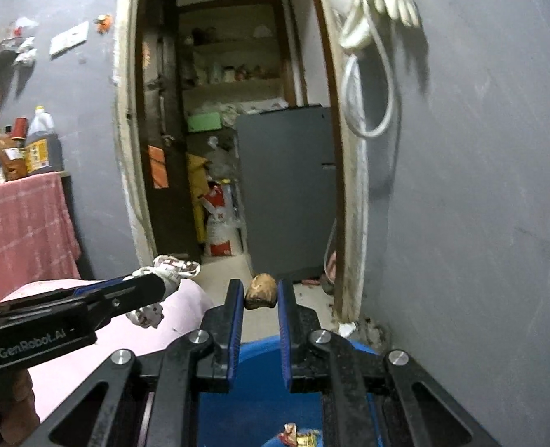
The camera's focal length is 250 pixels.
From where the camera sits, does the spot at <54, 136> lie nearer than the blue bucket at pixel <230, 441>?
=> No.
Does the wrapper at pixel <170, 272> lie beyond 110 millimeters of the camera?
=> Yes.
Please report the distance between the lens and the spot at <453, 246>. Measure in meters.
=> That's 0.50 meters.
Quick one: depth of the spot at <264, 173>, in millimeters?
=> It's about 1097 millimeters away.
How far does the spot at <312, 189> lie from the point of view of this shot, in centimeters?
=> 116 centimeters from the camera.
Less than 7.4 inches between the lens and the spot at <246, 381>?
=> No.
